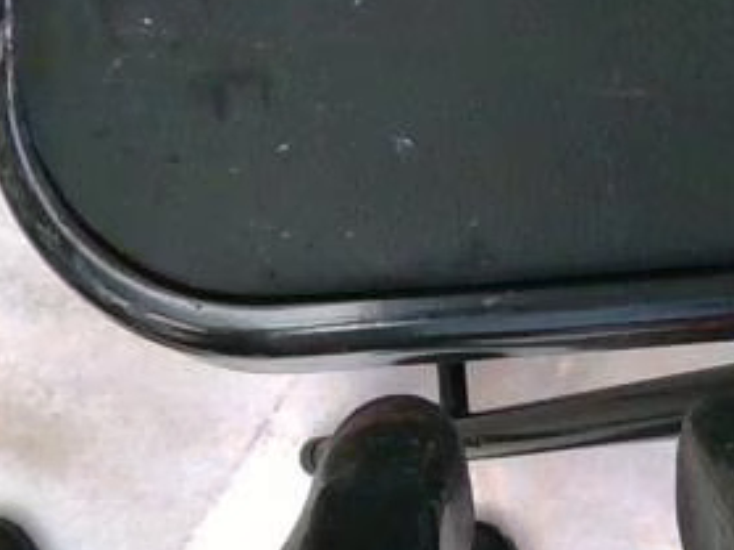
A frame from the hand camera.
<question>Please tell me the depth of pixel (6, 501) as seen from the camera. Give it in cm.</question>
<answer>~66.1cm</answer>
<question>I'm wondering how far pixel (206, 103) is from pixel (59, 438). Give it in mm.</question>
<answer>~466mm</answer>
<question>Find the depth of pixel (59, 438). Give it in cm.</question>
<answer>~66.0cm</answer>
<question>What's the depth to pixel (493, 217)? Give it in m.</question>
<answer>~0.231m</answer>
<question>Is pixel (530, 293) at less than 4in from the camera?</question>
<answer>No</answer>
